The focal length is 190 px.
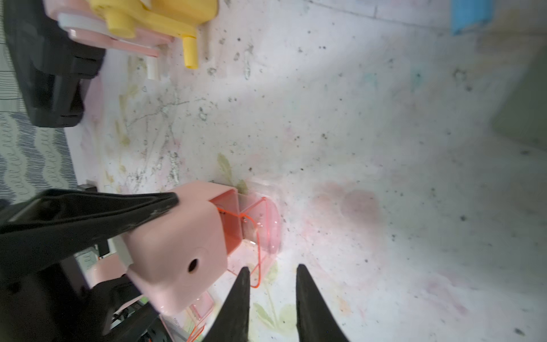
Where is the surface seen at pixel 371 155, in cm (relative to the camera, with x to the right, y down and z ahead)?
(5.8, -0.6, 11.0)

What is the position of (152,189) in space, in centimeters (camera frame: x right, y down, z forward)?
(-16.3, 2.9, 26.6)

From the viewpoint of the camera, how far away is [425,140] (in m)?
0.095

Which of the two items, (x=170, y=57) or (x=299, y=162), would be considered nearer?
(x=299, y=162)

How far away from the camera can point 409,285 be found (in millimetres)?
110

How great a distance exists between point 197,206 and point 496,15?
0.172 meters

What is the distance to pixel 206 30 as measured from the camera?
6.49 inches

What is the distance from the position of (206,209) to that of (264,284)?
0.304 feet

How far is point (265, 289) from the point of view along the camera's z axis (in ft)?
0.572

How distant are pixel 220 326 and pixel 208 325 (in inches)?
9.15

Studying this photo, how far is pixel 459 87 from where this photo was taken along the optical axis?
0.282 ft

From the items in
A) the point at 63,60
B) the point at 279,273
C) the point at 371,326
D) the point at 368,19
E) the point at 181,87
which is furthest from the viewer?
the point at 63,60

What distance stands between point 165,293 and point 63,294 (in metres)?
0.078

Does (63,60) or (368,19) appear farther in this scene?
(63,60)

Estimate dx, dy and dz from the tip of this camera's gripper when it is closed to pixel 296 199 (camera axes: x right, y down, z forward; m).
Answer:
(0.019, -0.028, 0.047)

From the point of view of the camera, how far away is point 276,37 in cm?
13.0

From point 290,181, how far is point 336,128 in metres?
0.048

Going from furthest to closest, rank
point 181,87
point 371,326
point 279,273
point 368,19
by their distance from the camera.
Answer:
point 181,87 → point 279,273 → point 371,326 → point 368,19

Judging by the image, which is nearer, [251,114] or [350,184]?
[350,184]

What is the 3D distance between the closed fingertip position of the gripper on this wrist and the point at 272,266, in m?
0.076

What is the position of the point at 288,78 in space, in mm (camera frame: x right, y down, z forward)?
(12, -56, 130)

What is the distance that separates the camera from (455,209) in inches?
3.67

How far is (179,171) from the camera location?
0.222 meters

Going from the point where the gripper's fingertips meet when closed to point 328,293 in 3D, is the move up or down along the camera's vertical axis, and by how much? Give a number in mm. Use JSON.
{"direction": "down", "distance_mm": 35}

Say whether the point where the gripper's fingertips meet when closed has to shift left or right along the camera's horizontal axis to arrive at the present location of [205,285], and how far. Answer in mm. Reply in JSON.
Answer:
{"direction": "left", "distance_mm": 45}

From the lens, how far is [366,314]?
0.126 meters

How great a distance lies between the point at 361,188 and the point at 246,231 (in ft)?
0.354
